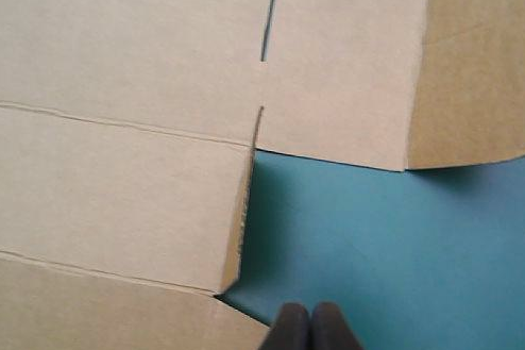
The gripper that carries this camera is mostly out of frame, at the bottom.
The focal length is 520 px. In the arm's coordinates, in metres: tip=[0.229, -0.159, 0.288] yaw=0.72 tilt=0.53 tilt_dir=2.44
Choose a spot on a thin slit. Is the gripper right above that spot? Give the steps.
Thin slit: pixel (269, 20)
Spot straight below the gripper: (329, 306)
Offset right in the image ~ -0.044 m
Offset up in the image ~ 0.194 m
Image right, in the arm's axes = (cos(yaw), sin(yaw)) = (cos(0.72), sin(0.72)) = (0.752, 0.659)
Image up, in the arm's axes = (-sin(yaw), cos(yaw)) = (-0.659, 0.752)
Move = offset right * image right + offset up * image up = -0.044 * (0.752, 0.659) + 0.194 * (-0.659, 0.752) = (-0.161, 0.117) m
Target = tip + move = (0.229, -0.159) + (-0.161, 0.117) = (0.068, -0.042) m
Length of the move = sqrt((-0.161)**2 + 0.117**2) = 0.199 m
Lined up (within 0.02 m)? 0.199 >= 0.02, so no
